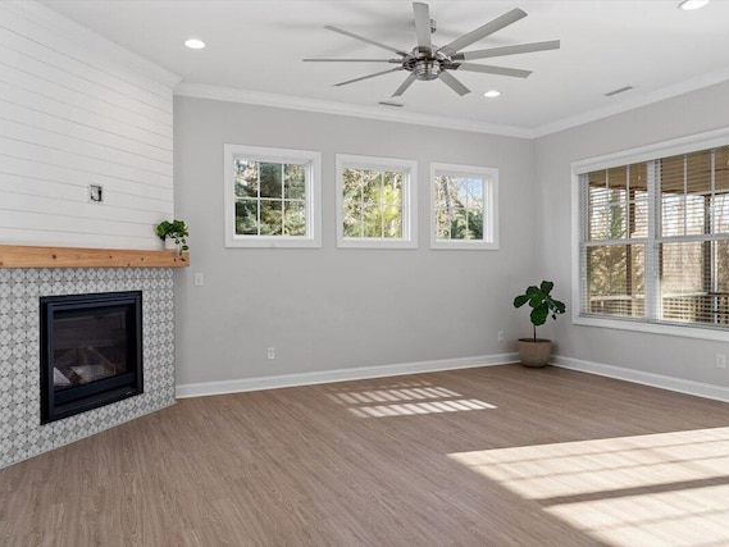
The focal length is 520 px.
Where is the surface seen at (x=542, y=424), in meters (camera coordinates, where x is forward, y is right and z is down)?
(4.11, 1.39, 1.18)

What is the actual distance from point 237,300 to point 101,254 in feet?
4.97

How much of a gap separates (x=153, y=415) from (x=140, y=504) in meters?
1.75

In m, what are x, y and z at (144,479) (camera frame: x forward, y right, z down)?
(3.02, -1.28, 1.20)

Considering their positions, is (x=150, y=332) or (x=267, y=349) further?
(x=267, y=349)

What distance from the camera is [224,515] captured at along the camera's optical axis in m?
2.59

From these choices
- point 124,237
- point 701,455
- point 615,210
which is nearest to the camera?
point 701,455

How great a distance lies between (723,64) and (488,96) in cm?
203

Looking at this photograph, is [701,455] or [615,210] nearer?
[701,455]

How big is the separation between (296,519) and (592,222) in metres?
5.11

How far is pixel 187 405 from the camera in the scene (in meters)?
4.63

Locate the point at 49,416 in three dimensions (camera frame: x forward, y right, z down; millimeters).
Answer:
(3496, -2128, 968)

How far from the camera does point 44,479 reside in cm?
302

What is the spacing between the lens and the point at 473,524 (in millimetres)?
2497

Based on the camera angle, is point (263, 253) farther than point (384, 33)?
Yes

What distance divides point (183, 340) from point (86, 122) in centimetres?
206

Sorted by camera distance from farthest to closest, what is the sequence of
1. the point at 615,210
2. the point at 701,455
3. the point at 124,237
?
the point at 615,210 > the point at 124,237 > the point at 701,455

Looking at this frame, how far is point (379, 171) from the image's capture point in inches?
237

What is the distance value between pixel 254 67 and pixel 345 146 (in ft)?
4.72

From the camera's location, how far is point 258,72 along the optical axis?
4.67 metres

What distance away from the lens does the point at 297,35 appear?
13.0 feet

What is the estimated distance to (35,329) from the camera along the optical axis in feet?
11.2

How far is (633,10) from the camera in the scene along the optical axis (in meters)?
3.65
